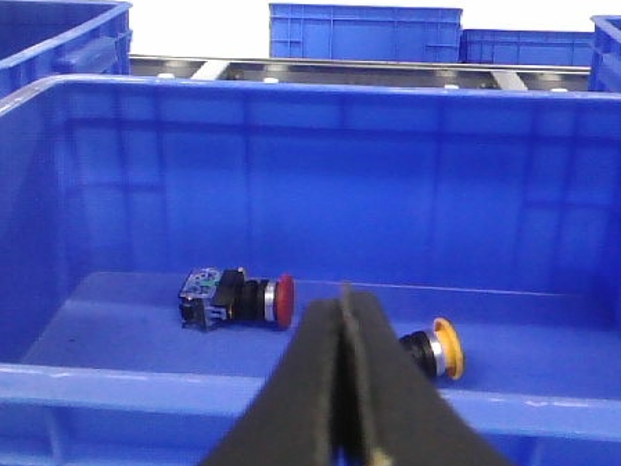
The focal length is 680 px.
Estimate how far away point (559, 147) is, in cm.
48.4
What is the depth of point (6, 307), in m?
0.424
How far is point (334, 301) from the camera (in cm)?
11.0
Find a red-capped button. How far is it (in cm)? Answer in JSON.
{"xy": [237, 300], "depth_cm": 48.0}
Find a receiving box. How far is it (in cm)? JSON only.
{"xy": [194, 386], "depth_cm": 19.7}
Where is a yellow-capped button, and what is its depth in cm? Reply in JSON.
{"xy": [434, 351], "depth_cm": 42.5}
